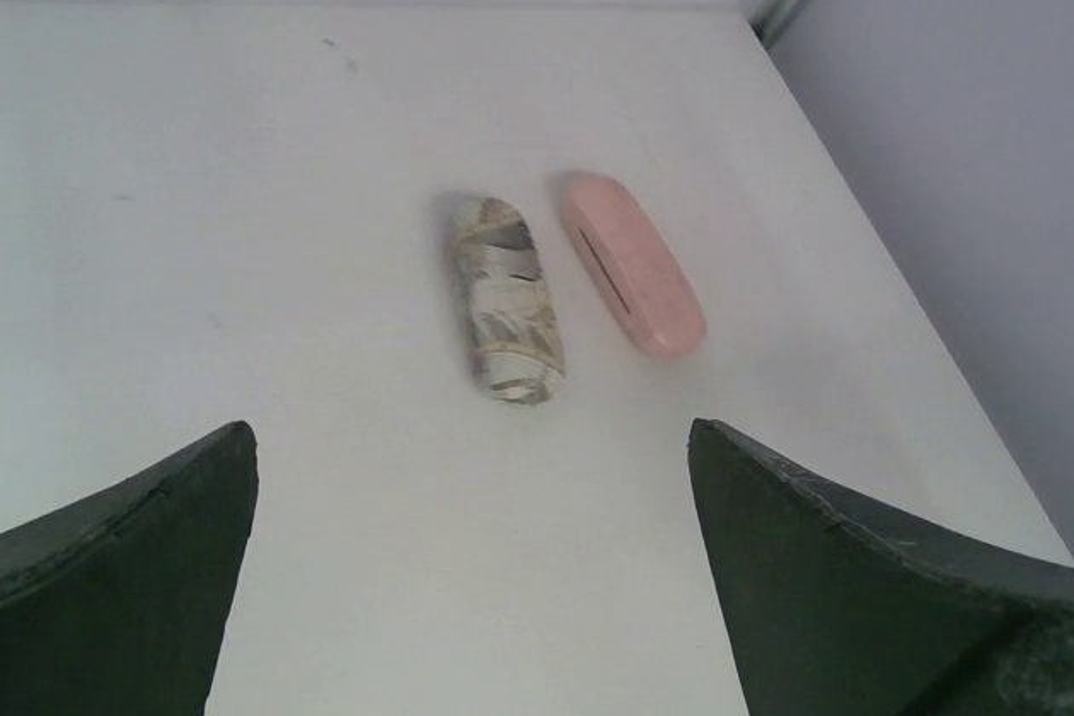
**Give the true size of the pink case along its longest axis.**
16.2 cm

